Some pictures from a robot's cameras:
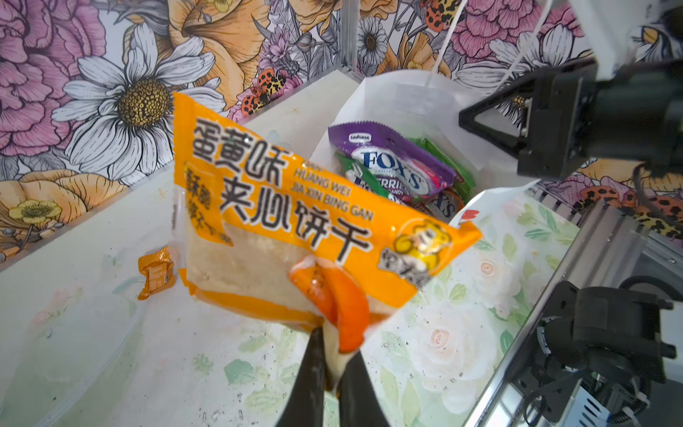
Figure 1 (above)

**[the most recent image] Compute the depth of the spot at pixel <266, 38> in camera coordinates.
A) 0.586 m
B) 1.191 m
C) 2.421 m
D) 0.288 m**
A)

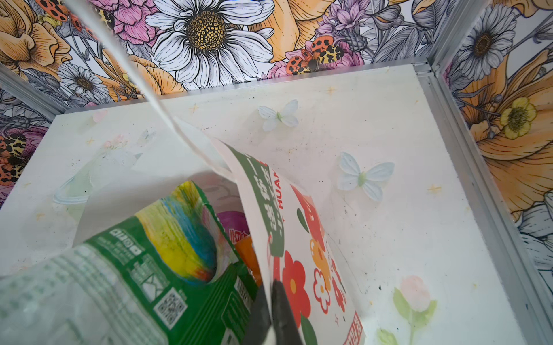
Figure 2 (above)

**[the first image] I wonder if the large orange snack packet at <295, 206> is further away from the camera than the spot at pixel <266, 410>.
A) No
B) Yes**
A)

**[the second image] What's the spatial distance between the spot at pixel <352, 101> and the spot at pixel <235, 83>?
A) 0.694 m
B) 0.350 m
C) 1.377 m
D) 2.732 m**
B)

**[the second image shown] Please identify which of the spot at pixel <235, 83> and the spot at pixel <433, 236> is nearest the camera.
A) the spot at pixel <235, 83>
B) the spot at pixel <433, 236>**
B)

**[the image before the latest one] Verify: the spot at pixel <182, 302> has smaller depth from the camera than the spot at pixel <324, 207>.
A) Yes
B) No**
B)

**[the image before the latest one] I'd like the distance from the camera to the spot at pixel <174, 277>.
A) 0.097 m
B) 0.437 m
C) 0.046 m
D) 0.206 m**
B)

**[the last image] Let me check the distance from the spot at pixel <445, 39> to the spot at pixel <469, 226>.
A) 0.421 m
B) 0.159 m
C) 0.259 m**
A)

